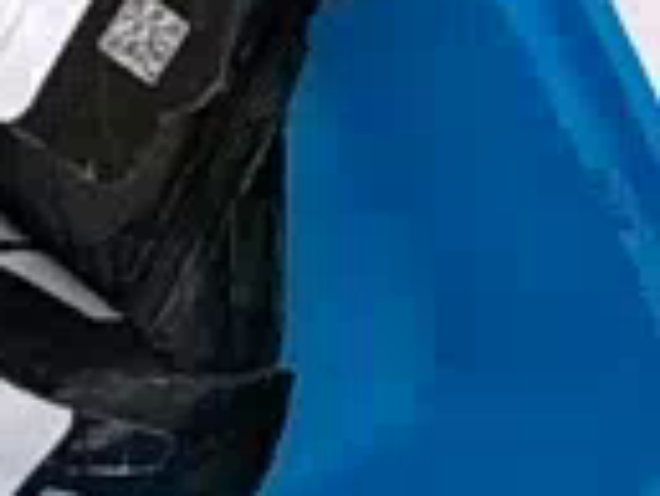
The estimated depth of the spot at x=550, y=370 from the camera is 10.7 inches.
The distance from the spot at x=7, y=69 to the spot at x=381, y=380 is 5.3 inches.
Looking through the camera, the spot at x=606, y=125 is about 9.1 inches away.
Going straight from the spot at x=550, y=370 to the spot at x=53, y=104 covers 5.3 inches.
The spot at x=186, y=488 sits 9.0 inches from the camera.
